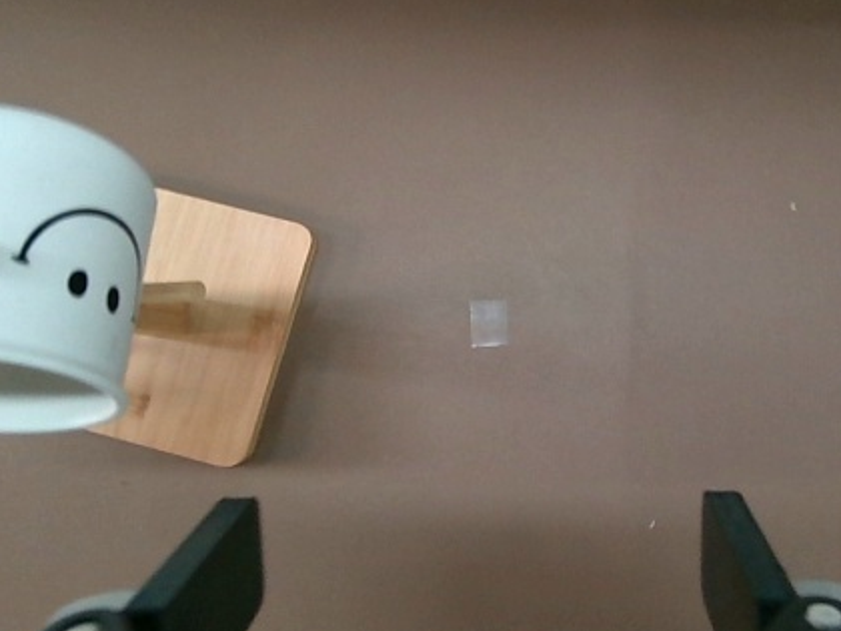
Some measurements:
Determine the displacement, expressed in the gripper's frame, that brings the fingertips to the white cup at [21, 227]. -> The gripper should go 0.146 metres to the left, 0.054 metres up and 0.075 metres forward.
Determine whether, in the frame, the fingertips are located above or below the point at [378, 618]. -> The fingertips appear above the point at [378, 618] in the frame.
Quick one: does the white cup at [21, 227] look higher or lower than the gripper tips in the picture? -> In the picture, the white cup at [21, 227] appears higher than the gripper tips.
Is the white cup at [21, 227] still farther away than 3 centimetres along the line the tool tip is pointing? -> yes
